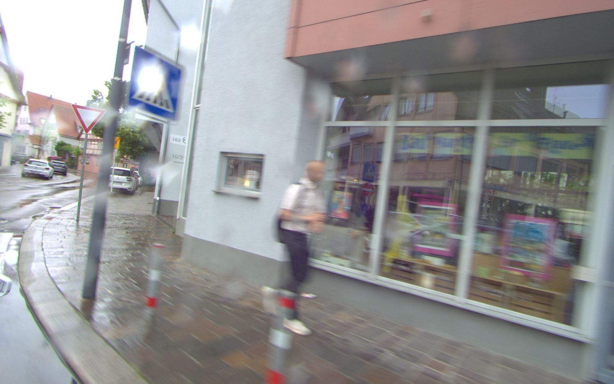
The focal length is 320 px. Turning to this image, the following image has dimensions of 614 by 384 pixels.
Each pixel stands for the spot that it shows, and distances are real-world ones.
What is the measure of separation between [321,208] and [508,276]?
2473 mm

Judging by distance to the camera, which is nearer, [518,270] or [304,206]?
[304,206]

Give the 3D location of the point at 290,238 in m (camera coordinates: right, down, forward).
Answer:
(-0.19, 0.39, 3.45)

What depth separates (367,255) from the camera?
4960mm

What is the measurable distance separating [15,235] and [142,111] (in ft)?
17.0

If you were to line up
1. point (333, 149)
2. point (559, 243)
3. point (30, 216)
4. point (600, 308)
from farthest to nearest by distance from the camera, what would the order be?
point (30, 216) → point (333, 149) → point (559, 243) → point (600, 308)

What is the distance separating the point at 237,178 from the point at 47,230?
579 cm

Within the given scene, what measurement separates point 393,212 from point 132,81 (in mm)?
5425

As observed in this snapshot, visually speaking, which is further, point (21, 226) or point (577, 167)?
point (21, 226)

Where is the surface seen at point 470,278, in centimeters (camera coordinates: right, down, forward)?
(211, 97, 409)

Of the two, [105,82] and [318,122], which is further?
[318,122]

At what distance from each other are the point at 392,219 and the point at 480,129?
11.4ft

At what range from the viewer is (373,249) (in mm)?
5015

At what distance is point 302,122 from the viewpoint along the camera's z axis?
4.86 metres

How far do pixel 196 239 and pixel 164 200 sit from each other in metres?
7.38

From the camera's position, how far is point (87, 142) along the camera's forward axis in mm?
54796

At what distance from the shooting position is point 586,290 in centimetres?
328

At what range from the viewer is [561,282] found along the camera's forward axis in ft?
12.1

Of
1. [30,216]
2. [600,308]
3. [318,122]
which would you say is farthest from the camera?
[30,216]

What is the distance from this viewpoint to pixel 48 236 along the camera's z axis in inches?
266

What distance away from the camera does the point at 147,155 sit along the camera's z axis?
36.4m

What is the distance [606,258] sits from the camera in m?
3.21

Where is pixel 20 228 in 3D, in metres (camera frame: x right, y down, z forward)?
(-6.77, 0.62, 7.42)
